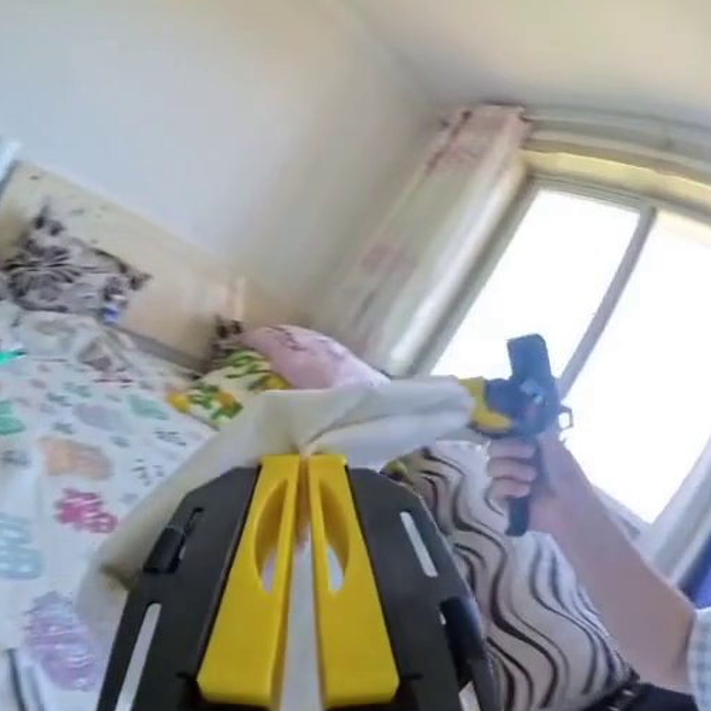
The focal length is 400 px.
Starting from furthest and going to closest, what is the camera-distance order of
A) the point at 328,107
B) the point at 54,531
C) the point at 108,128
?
the point at 328,107
the point at 108,128
the point at 54,531

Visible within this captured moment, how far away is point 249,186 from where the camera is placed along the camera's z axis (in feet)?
7.323

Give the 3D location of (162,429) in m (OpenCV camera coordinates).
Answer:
(-0.638, 0.226, 1.198)

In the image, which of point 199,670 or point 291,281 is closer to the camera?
point 199,670

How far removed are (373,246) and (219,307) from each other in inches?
40.39

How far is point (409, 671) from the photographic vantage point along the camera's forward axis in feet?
0.175

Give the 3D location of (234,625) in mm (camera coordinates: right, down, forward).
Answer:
(-22, 49, 59)

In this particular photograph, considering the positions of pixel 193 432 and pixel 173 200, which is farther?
pixel 173 200

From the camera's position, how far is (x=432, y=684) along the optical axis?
51mm

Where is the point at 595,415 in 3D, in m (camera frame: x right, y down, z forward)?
(1.115, 0.222, 1.662)

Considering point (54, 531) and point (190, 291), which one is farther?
point (190, 291)

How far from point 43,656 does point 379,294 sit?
2243 millimetres

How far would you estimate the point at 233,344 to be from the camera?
7.147 ft

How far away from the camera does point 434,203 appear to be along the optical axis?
7.648 feet

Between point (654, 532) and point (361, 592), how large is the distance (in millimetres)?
1589

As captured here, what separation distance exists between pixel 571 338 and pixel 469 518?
1.193 m

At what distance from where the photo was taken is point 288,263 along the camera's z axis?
2551 mm

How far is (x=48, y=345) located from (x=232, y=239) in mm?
1309

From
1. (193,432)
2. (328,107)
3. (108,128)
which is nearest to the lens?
(193,432)

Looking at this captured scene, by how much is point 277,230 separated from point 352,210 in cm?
56.0

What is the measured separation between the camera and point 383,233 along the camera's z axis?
2.511 m

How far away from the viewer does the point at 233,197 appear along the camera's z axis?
2201mm

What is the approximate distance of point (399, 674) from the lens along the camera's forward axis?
0.053 m
